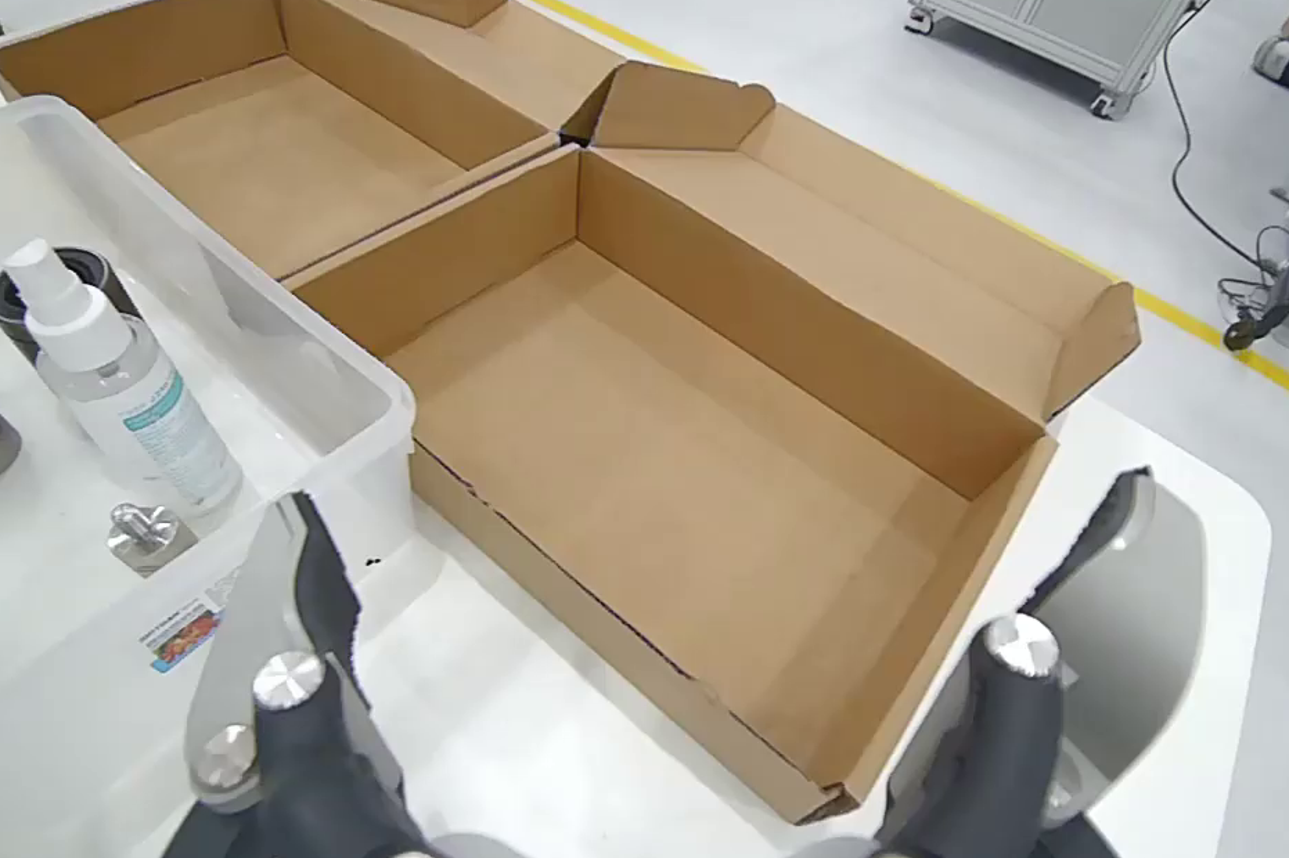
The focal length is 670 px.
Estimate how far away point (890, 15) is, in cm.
286.2
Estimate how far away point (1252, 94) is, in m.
2.970
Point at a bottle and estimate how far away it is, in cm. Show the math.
Pixel: (101, 357)
Edges: (73, 415), (159, 345)
Apparent size = √((159 − 73)² + (415 − 345)²) = 111 px
Physical size ≈ 4.1 cm
Distance from the camera = focal length × physical size ÷ apparent size = 670 × 4.1 ÷ 111 = 24.7 cm
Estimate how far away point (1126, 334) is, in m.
0.347
